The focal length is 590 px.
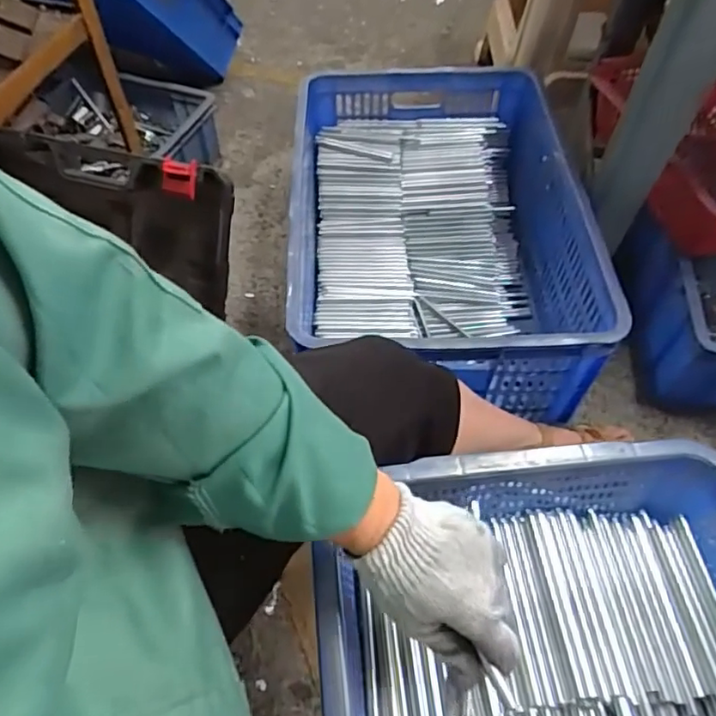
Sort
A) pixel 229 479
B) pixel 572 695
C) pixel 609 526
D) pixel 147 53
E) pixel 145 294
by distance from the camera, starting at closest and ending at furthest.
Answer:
pixel 145 294 < pixel 229 479 < pixel 572 695 < pixel 609 526 < pixel 147 53

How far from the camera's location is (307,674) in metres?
0.72

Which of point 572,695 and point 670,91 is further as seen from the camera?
point 670,91

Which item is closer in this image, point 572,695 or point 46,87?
point 572,695

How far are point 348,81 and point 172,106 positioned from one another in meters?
0.39

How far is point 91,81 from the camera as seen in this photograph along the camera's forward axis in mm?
1143

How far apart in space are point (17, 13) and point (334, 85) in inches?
20.06

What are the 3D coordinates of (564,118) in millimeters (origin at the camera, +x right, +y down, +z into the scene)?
(457, -531, 1297)

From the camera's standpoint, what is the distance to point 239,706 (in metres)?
0.33

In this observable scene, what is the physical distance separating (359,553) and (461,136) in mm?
907

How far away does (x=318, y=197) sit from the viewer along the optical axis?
104.9 centimetres

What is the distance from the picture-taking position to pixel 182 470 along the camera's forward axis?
0.32 metres

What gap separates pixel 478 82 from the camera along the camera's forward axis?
1049 millimetres

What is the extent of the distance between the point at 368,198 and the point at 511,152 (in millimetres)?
314

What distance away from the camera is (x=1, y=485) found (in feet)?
0.65

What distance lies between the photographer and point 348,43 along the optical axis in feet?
5.37

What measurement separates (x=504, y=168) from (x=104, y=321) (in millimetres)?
1041

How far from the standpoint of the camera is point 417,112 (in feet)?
3.56

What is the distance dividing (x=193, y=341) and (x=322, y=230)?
0.76m

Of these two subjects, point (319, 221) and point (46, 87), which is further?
point (46, 87)

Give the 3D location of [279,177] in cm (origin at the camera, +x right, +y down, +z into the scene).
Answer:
(-16.5, -37.9, 122.9)

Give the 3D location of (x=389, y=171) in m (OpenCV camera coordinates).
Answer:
(0.055, -0.331, 1.038)

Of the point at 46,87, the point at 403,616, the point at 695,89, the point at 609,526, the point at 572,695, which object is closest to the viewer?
the point at 403,616
